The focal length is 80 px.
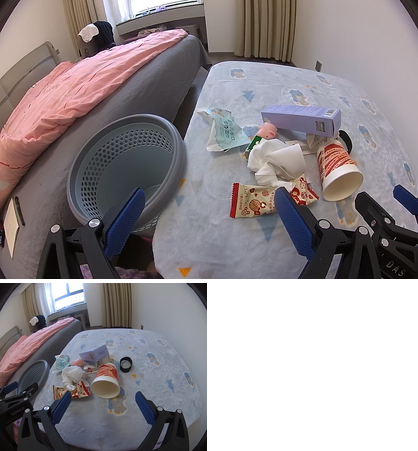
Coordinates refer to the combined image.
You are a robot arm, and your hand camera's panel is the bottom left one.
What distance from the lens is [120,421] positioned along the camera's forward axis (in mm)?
160

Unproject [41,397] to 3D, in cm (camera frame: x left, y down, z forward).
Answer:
(22.7, 10.2, 21.1)

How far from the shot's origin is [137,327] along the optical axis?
51.40 inches

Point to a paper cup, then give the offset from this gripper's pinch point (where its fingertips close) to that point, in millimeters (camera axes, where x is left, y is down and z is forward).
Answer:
[105,380], offset (-3, -14, 34)

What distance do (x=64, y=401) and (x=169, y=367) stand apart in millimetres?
372

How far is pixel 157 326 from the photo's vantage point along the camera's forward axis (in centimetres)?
65.9

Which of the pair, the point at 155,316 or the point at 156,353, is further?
the point at 155,316

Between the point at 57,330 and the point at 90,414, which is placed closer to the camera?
the point at 90,414

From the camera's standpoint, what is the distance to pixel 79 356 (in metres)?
0.352

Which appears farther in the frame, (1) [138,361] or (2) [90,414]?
(1) [138,361]

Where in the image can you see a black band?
[125,364]

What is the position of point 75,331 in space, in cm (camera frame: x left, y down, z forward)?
(37.5, -51.0, 92.3)

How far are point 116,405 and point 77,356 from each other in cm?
27.1

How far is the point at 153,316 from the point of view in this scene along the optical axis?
66.9 centimetres

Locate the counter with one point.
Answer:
(155,355)

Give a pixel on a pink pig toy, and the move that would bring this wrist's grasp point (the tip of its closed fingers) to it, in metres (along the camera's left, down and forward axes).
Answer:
(77, 362), offset (0.096, -0.061, 0.146)

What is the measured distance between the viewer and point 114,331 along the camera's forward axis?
52.2 centimetres

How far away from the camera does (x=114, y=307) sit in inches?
54.41

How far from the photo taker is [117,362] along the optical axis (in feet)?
0.986

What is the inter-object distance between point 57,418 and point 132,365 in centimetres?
27.6
